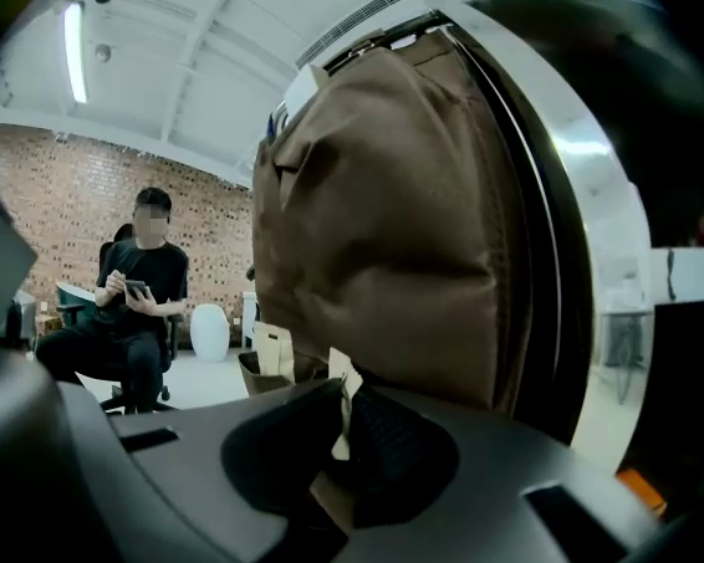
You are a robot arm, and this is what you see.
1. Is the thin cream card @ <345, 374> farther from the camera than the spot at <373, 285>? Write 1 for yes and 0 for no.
1
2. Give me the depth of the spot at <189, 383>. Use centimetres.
120.9 centimetres.
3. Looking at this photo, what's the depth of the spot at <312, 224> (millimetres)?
94 millimetres.
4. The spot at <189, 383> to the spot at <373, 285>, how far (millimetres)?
2037 millimetres.
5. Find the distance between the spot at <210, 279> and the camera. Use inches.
84.7 inches.
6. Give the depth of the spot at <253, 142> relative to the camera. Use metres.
1.951 metres.
